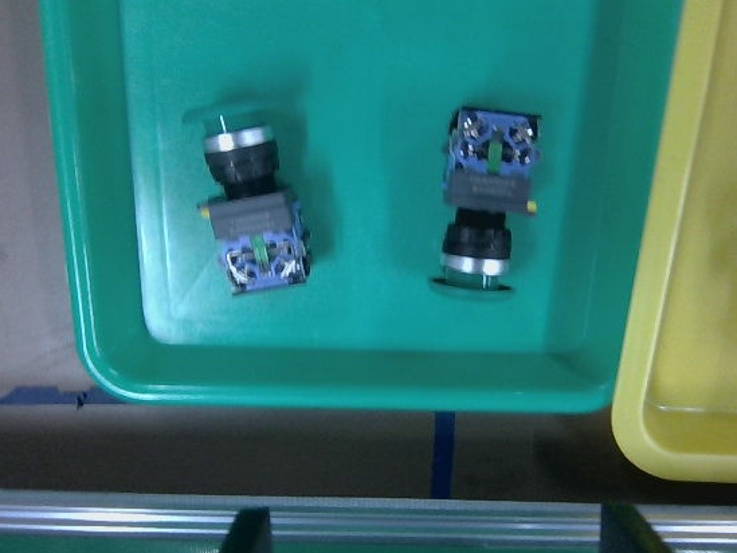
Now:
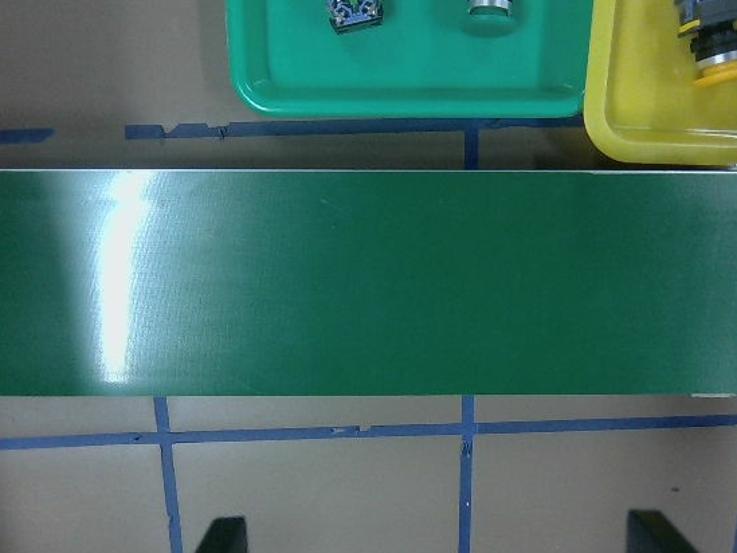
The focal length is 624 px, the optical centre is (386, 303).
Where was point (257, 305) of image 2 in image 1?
out of view
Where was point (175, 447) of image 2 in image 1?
out of view
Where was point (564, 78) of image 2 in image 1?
[586, 339]
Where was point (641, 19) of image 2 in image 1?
[704, 262]
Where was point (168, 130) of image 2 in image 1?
[1, 395]
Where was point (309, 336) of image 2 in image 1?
out of view
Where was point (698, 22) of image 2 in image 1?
out of view
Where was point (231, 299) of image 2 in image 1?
out of view
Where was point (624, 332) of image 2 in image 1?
out of view
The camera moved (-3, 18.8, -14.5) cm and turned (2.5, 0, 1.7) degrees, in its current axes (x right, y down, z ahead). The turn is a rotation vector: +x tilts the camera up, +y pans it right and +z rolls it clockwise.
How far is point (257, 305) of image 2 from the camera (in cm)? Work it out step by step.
Match in image 1: out of view, so can't triangulate
Depth ≈ 40.6 cm
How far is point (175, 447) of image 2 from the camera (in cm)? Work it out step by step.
Match in image 1: out of view, so can't triangulate
Depth ≈ 50.7 cm
